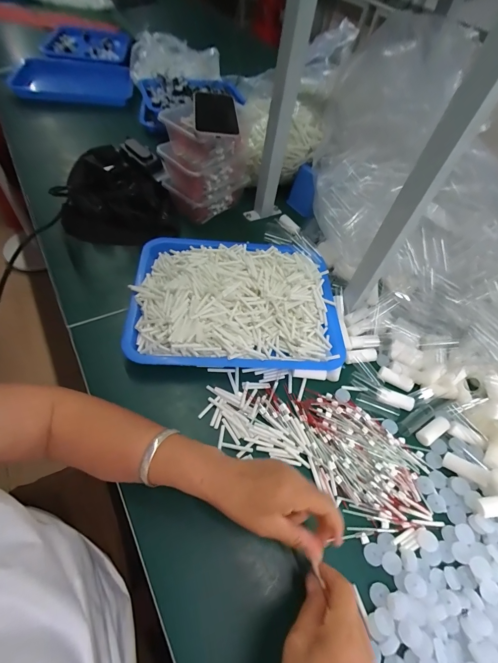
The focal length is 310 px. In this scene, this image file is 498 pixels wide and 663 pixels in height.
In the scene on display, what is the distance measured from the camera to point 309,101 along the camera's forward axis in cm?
58.4

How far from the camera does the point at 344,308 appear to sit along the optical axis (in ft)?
1.750

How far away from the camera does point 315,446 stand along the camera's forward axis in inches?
15.89

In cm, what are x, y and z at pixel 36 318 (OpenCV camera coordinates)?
(-99.5, -5.9, 144.4)

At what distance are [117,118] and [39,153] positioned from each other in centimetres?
31.5

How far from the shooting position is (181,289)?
45.9 centimetres

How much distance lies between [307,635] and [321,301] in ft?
1.339

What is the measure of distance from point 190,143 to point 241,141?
104 mm

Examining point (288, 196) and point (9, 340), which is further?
point (9, 340)

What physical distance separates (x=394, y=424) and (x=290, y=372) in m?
0.162

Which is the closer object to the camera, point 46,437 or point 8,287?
point 46,437

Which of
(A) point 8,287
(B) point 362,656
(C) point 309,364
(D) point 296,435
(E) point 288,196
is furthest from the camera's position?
(A) point 8,287

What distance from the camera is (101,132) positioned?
2.580 ft

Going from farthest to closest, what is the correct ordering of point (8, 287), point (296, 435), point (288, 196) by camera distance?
1. point (8, 287)
2. point (288, 196)
3. point (296, 435)

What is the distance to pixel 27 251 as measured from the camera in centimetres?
128.4

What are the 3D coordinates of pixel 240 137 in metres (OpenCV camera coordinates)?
(-0.015, -0.358, 0.568)

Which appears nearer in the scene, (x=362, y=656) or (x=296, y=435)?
(x=362, y=656)

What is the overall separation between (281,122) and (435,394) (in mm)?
502

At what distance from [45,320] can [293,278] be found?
1401 millimetres

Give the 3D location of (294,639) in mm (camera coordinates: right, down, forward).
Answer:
(37, 251, 252)

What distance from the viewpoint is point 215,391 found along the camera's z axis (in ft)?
1.431

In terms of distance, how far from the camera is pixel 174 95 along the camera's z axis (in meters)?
0.737

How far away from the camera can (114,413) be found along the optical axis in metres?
0.350
